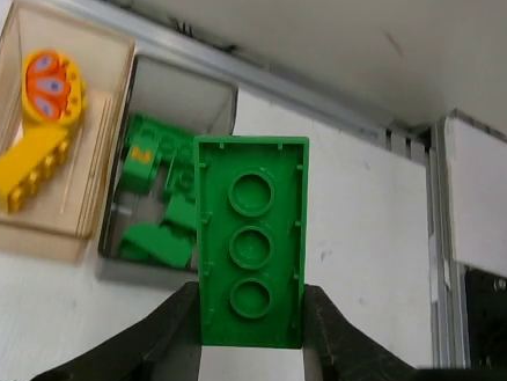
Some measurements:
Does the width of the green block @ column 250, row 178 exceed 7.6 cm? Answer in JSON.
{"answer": false}

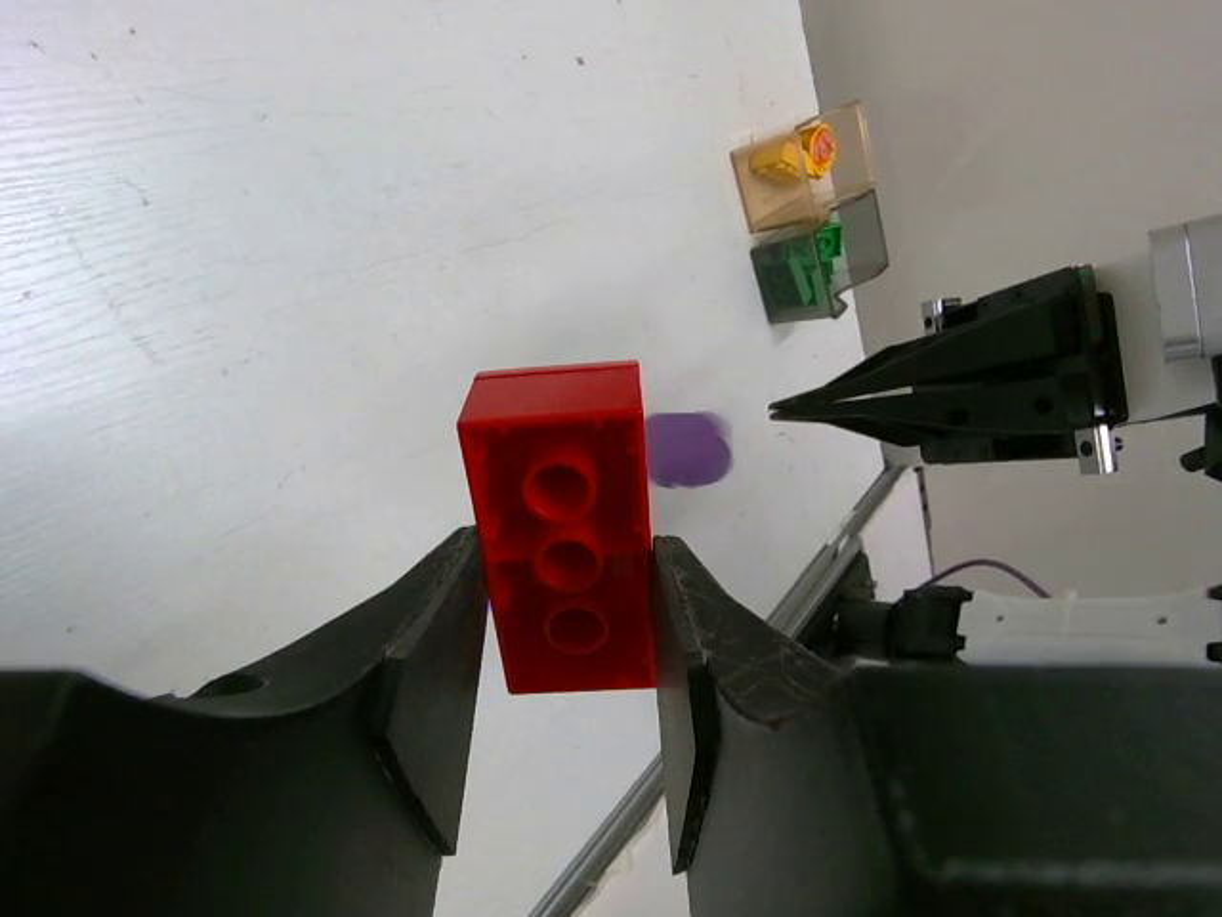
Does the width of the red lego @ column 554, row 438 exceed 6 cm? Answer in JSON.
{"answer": false}

